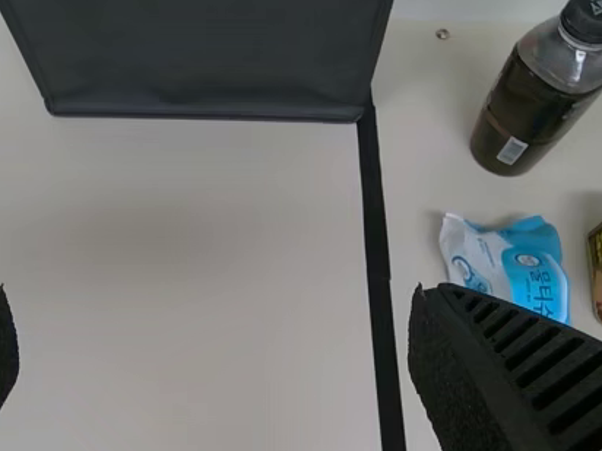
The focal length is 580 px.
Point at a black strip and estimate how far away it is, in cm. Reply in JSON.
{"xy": [371, 174], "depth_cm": 51.6}
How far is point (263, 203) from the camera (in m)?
0.502
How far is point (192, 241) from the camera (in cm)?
48.5
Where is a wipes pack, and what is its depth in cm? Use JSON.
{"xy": [510, 264], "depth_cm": 41.9}
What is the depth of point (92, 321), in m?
0.454
